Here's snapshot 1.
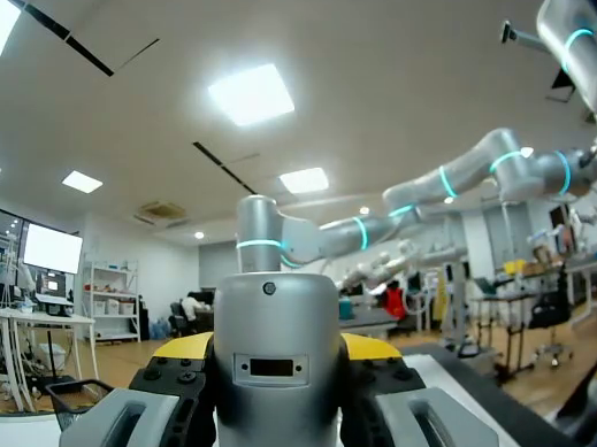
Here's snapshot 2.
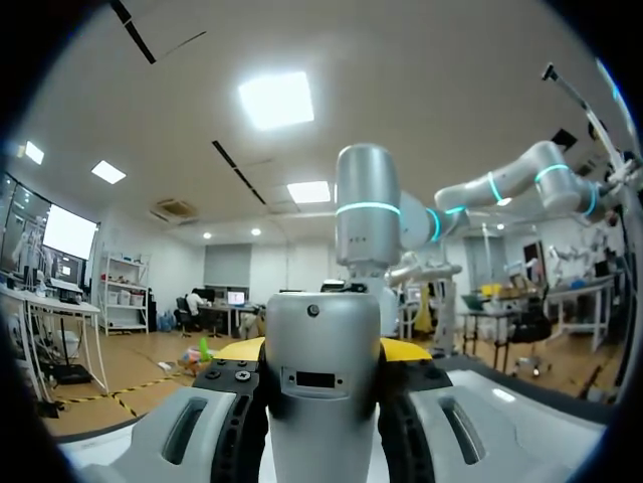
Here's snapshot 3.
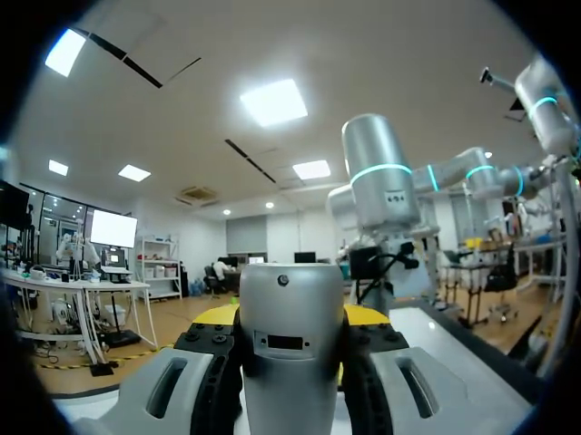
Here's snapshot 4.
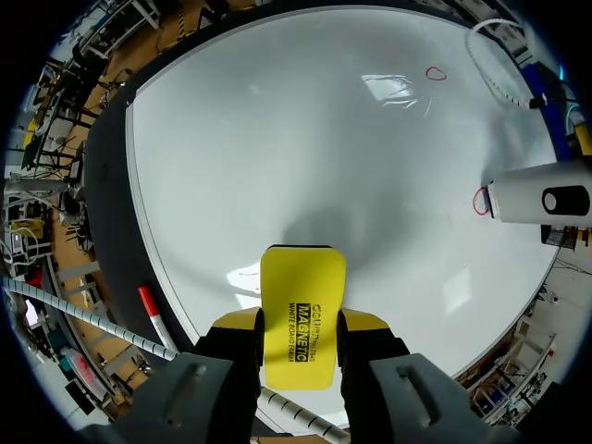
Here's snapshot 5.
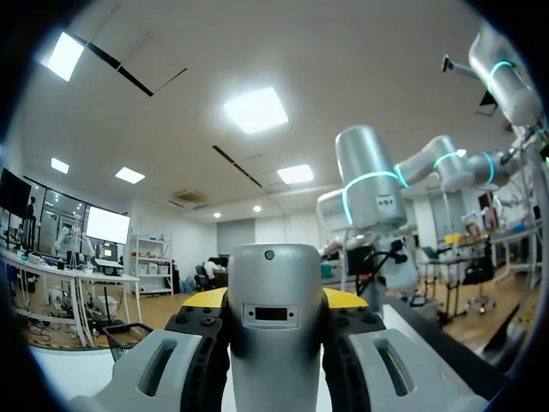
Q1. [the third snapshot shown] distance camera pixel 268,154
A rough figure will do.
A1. 2.9 m.

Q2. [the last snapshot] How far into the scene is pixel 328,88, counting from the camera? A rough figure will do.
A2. 1.6 m.

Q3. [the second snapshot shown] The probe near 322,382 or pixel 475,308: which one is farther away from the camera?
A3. Pixel 475,308.

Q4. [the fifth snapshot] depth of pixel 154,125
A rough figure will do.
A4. 1.8 m.

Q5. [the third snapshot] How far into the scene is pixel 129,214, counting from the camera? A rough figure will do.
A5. 3.6 m.

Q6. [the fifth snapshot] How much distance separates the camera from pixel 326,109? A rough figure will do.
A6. 2.0 m.

